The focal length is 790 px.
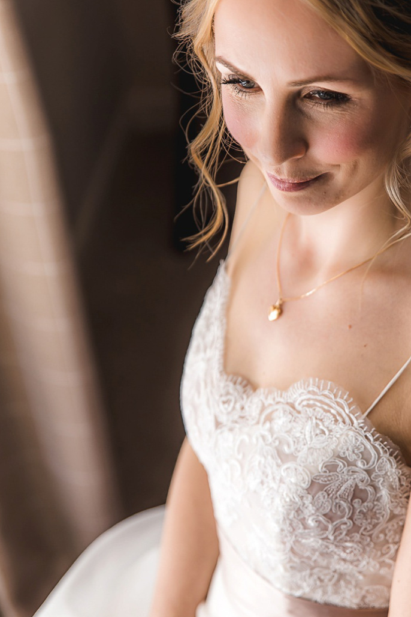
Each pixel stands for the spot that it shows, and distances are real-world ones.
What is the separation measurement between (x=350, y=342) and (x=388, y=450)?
132 millimetres

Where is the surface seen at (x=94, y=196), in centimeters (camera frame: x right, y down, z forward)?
(-44, -45, 318)

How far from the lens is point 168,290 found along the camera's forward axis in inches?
110

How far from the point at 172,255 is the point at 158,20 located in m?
1.22

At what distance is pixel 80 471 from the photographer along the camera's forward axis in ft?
5.76

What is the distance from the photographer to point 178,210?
2877 mm

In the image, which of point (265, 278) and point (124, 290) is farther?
point (124, 290)

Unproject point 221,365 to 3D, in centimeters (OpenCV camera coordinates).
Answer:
(2, 8, 105)

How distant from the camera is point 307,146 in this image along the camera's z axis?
31.0 inches

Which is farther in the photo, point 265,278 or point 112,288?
point 112,288

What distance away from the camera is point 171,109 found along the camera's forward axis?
3595 mm

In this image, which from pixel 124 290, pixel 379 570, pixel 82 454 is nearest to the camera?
pixel 379 570

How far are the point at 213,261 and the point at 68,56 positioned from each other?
3.01 ft

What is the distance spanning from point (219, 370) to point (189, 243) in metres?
1.88

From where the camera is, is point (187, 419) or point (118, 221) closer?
point (187, 419)

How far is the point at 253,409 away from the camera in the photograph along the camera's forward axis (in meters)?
0.97

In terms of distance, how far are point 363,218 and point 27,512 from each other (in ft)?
3.99

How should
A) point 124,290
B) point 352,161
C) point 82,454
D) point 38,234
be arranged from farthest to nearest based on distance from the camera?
point 124,290 → point 82,454 → point 38,234 → point 352,161

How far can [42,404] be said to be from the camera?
1.69m

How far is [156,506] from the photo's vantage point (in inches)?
82.9

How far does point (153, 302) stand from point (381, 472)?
194 centimetres

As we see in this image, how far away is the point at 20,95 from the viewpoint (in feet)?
4.14

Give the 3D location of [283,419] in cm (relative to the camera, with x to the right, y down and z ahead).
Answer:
(9, 13, 92)
